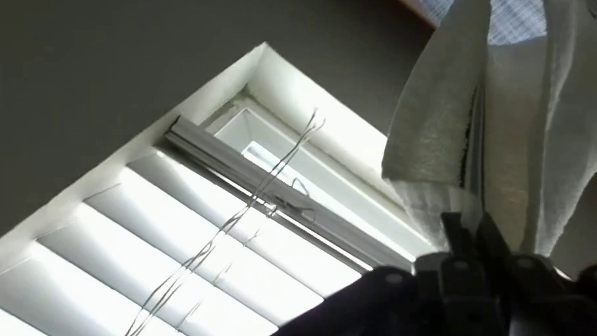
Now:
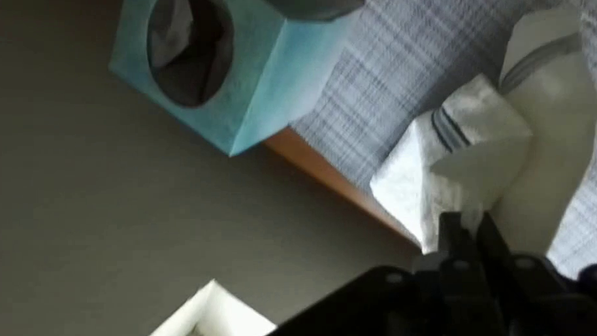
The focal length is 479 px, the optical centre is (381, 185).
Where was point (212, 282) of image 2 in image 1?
[264, 44]
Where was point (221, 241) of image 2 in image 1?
[270, 12]
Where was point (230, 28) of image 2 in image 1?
out of view
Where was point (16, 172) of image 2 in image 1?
out of view
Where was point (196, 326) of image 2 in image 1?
[247, 86]
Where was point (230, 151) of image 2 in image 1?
out of view
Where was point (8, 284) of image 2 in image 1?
[106, 12]
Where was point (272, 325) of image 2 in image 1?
[316, 85]
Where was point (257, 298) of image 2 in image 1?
[303, 62]
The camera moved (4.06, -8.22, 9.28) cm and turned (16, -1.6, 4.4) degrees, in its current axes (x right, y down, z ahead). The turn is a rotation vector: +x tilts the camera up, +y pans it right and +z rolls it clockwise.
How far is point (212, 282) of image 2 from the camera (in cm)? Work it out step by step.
In image 1: (264, 44)
Lens distortion: small
Corrected for the turn = (264, 44) rotated by (-16, 1.6, -4.4) degrees = (277, 190)
Disparity in y = 190 - 282 = -92 px
Pixels from centre = 190 - 185 = 5 px
Depth = (focal length · move down - pixels from centre · move ahead) / disparity = (479 · (-8.22) - 5 · 9.28) / (-92) = (-3937.38 - 46.4) / (-92) = -3983.78 / (-92) = 43.3 cm
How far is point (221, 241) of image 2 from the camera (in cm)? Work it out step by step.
In image 1: (270, 12)
Lens distortion: small
Corrected for the turn = (270, 12) rotated by (-16, 1.6, -4.4) degrees = (283, 161)
Disparity in y = 161 - 241 = -80 px
Pixels from centre = 161 - 185 = -24 px
Depth = (focal length · move down - pixels from centre · move ahead) / disparity = (479 · (-8.22) - (-24) · 9.28) / (-80) = (-3937.38 - (-222.72)) / (-80) = -3714.66 / (-80) = 46.4 cm
